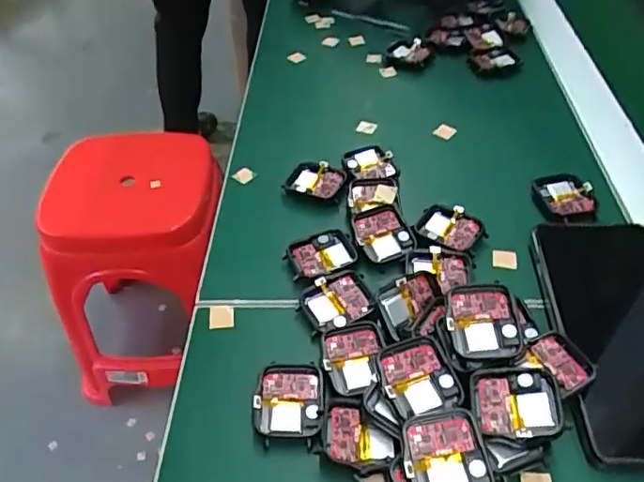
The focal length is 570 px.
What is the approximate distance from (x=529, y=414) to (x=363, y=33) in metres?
0.466

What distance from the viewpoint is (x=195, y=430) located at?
31.3cm

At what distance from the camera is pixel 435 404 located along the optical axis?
0.288 meters

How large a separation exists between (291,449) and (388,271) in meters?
0.134

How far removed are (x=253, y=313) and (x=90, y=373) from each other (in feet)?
2.640

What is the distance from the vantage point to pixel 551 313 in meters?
0.357

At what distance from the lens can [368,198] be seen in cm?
42.2

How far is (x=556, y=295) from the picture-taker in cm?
37.2

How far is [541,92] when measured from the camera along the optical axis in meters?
0.566

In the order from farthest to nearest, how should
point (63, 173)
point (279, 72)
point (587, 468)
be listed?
point (63, 173)
point (279, 72)
point (587, 468)

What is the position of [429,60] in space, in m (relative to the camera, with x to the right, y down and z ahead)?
(0.108, -0.181, 0.567)

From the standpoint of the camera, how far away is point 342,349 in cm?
32.9

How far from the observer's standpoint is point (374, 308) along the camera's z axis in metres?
0.342

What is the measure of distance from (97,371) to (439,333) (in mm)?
871

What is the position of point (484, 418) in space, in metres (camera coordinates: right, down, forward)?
(0.081, 0.088, 0.281)

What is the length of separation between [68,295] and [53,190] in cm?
48.7

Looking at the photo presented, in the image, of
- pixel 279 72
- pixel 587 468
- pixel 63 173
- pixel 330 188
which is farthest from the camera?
pixel 63 173

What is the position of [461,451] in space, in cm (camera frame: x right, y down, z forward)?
(6.6, 9.9, 26.7)

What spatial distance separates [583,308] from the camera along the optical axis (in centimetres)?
37.6

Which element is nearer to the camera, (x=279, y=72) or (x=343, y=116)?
(x=279, y=72)

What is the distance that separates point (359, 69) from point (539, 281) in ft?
1.493

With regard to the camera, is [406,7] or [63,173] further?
[63,173]

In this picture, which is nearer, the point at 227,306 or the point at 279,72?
the point at 227,306
